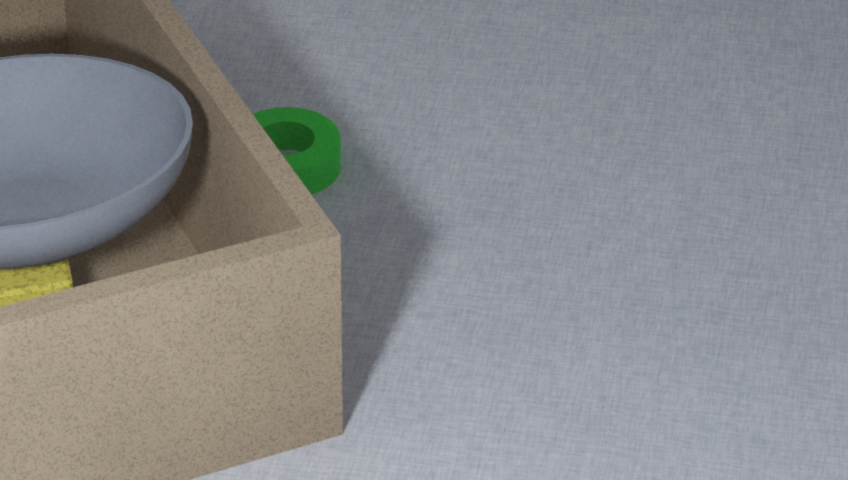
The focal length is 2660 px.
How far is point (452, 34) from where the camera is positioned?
5.130ft

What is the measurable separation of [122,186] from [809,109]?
42.3 centimetres

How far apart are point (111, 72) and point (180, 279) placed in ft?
0.606

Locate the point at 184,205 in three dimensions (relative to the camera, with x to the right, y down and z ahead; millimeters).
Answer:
(-125, -18, 1387)

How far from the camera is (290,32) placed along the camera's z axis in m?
1.563

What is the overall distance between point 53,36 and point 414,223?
0.259 metres

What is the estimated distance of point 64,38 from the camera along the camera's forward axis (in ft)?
5.015

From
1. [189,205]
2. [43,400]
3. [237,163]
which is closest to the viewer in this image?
[43,400]

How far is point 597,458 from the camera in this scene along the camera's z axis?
126.5 cm

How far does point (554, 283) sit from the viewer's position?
137.4cm

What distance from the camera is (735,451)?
1270 mm

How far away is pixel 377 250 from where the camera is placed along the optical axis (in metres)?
1.395

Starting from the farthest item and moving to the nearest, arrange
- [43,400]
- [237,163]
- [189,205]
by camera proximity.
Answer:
[189,205] → [237,163] → [43,400]

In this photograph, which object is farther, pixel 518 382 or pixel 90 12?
pixel 90 12

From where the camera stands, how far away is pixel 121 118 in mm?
1324

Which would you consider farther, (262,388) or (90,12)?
(90,12)

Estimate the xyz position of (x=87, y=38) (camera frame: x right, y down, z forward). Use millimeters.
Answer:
(-188, -113, 1487)

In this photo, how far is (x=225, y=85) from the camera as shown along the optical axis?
130.2 cm

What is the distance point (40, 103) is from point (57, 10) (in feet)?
0.621

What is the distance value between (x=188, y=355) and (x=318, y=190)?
0.811 ft

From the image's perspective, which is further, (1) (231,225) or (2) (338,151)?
(2) (338,151)

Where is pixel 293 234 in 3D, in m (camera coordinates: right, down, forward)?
(-0.059, -0.002, 1.205)
